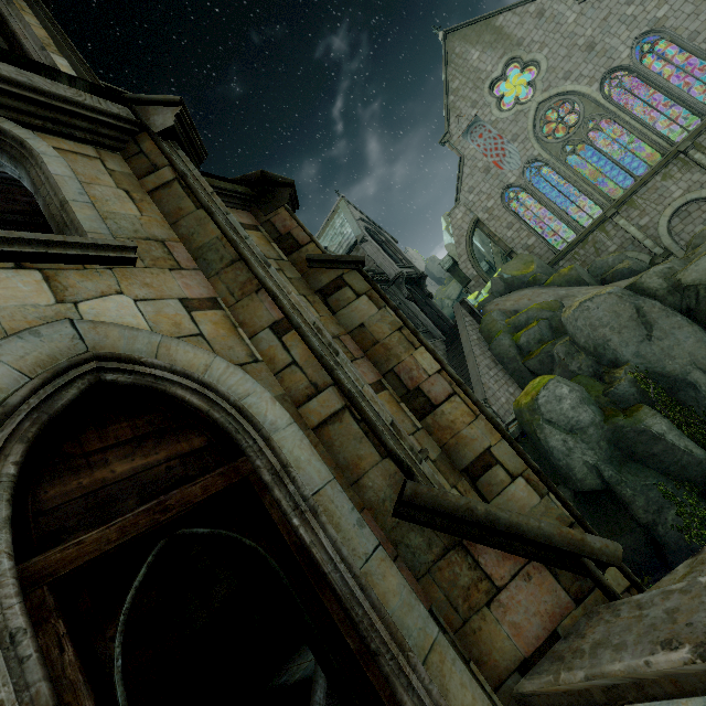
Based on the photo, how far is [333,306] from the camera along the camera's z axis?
596 cm

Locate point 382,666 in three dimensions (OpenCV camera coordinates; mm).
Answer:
(194, 2080, 2340)

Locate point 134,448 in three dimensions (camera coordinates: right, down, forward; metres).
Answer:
(-1.53, 0.67, 2.46)

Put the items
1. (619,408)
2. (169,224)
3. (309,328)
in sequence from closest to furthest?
(309,328) < (169,224) < (619,408)

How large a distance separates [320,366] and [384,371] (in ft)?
6.99

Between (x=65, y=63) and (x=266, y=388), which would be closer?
(x=266, y=388)

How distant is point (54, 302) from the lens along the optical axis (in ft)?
9.00

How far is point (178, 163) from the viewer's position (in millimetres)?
4508

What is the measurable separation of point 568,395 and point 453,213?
23.0 meters

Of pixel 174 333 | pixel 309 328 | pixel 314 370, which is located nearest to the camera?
pixel 174 333

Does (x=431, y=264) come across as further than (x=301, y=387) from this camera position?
Yes

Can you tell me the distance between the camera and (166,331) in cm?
317

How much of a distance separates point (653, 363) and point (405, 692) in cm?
1538

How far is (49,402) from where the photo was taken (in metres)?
2.26

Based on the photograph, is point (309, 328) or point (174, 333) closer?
point (174, 333)

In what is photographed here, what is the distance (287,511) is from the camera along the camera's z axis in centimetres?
267

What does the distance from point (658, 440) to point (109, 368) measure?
15.2 meters

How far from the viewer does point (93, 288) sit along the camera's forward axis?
9.94 feet

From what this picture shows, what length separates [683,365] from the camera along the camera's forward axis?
1266cm

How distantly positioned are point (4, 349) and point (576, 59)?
35619 millimetres

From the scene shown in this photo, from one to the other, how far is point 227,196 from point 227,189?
5.0 inches

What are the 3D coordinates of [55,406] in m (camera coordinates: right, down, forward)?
(-1.88, 0.34, 2.23)

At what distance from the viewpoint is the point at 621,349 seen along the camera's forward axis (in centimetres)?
1361
